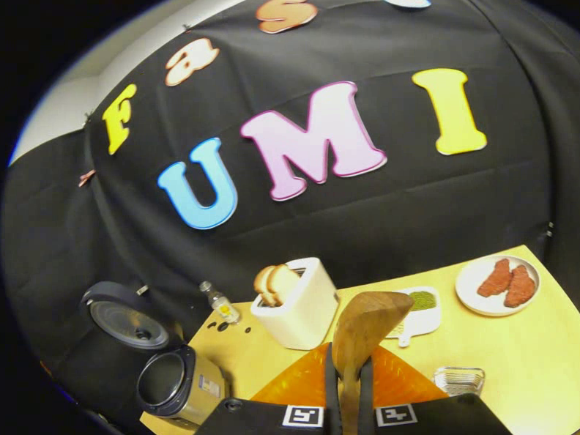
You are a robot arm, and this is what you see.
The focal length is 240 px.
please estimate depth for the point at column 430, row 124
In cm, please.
53.2 centimetres

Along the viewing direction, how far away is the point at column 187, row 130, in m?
0.730 metres

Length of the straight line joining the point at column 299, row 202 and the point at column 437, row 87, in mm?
584 millimetres

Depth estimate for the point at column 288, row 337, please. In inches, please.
18.4 inches

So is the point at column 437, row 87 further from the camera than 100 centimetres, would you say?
no

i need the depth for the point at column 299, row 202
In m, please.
0.722 metres

